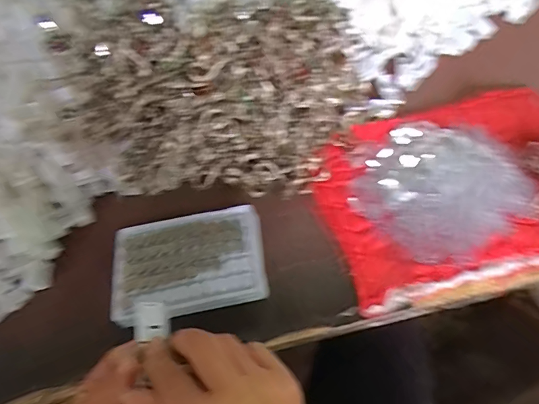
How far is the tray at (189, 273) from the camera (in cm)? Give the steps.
Edge pixels: (111, 283), (264, 252)
Actual size ≈ 14.6 cm
Apparent size = √((264 − 111)² + (283 − 252)²) = 156 px
Focal length ≈ 430 px
Distance = focal length × actual size / apparent size = 430 × 14.6 / 156 = 40.2 cm
